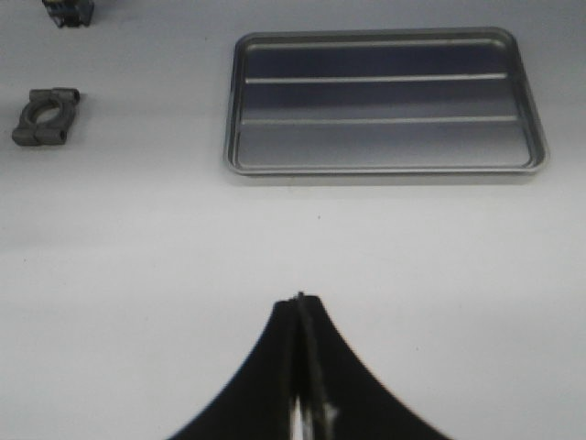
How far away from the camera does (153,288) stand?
11.91 inches

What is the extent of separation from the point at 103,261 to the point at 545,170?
322 millimetres

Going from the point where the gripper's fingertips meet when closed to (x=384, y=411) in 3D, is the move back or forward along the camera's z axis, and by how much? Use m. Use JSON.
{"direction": "back", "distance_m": 0.049}

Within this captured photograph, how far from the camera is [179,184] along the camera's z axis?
340 mm

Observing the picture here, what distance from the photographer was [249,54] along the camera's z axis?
0.396 meters

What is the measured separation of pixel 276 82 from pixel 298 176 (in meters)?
0.093

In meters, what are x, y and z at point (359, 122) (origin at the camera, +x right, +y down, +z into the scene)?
(0.055, -0.069, 0.357)

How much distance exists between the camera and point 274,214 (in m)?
0.324

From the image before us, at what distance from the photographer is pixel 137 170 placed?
0.347m

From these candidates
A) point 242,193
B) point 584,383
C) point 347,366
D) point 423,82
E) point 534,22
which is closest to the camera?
point 347,366

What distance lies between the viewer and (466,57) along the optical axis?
1.252 ft

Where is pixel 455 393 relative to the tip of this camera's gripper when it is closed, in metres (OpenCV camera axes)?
(0.093, 0.075, 0.147)

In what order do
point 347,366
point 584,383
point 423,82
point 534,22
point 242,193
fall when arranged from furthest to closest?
1. point 534,22
2. point 423,82
3. point 242,193
4. point 584,383
5. point 347,366

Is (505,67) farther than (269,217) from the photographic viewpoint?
Yes

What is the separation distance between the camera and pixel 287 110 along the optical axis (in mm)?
365

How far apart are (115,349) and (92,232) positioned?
0.288 ft

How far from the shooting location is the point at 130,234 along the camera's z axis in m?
0.322

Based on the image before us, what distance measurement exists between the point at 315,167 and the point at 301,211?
0.038 meters

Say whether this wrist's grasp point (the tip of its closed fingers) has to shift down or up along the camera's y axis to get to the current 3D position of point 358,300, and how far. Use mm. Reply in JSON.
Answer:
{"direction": "down", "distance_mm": 27}

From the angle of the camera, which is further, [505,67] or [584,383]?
[505,67]

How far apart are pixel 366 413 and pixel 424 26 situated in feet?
1.330

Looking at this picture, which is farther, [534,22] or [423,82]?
[534,22]

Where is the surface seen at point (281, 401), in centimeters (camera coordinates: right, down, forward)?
(-0.1, 3.0, 7.1)

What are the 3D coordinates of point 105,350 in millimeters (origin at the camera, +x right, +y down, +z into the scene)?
(-115, 88, 285)

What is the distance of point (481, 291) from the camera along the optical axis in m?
0.291

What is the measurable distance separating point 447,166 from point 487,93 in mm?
80

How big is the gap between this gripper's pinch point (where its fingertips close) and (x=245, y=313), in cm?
18.1
